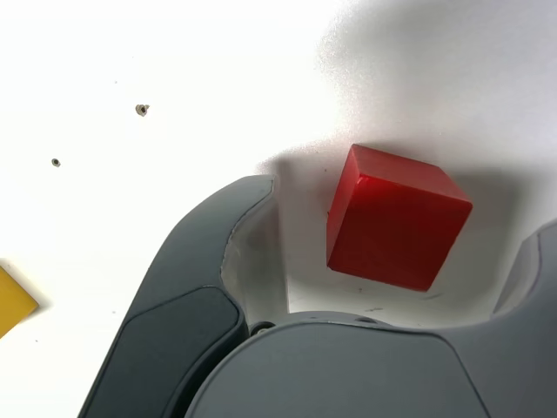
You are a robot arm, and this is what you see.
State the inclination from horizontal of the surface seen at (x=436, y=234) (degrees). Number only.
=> 2
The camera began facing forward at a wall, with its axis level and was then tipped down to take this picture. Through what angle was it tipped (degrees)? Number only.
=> 64
